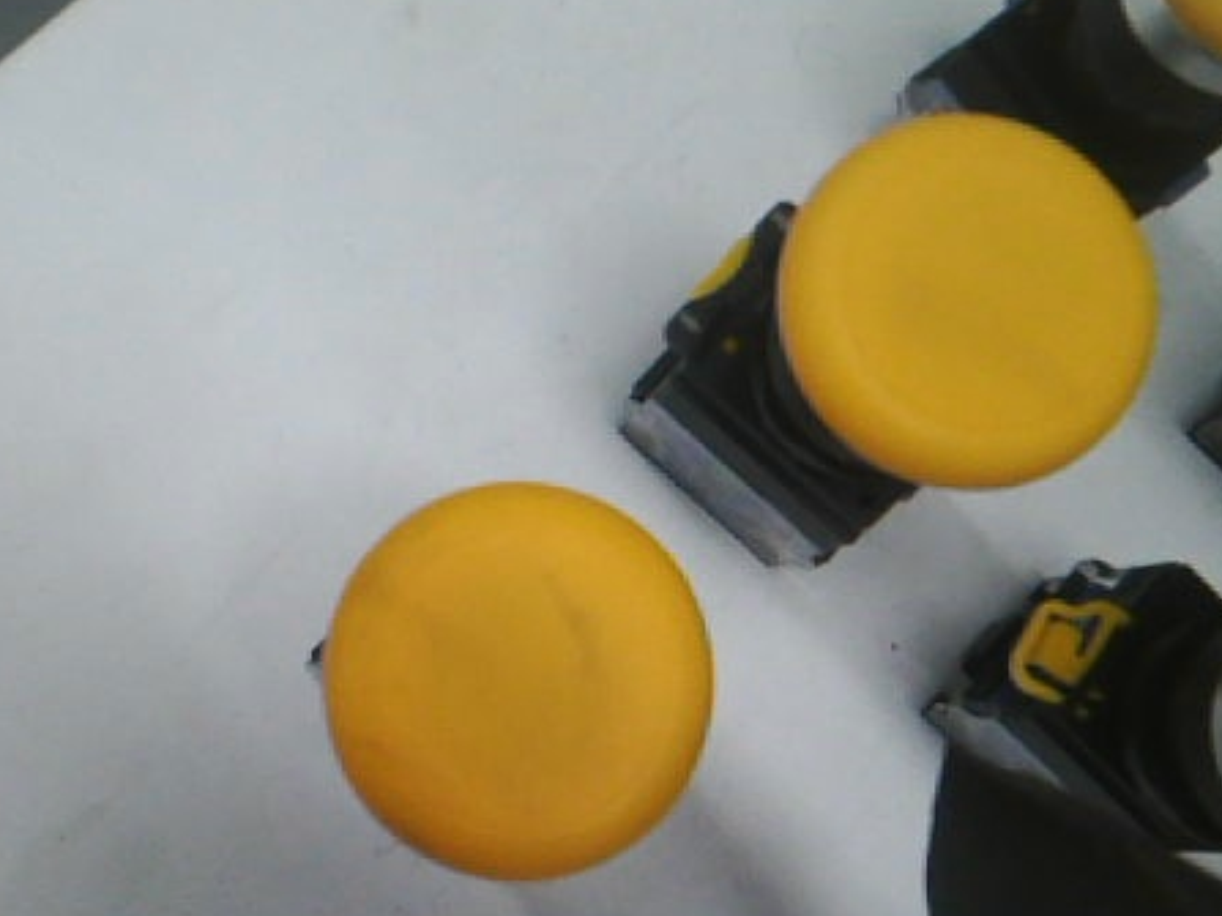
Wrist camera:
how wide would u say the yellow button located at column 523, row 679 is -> 3.8 centimeters
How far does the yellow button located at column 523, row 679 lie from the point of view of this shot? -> 12.8 centimeters
